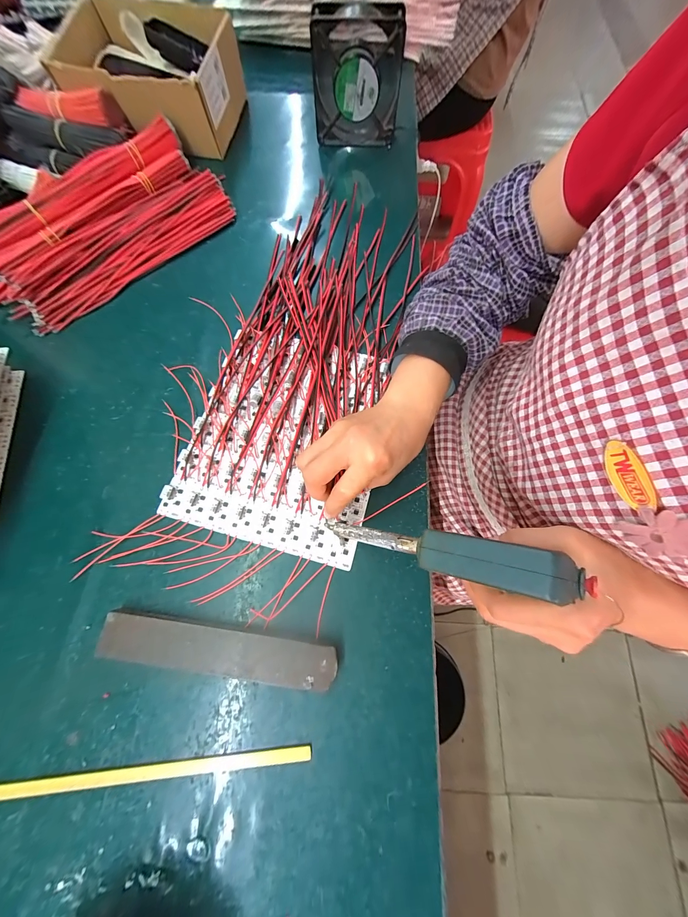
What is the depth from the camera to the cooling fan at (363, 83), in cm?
41.6
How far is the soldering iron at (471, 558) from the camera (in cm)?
21.5
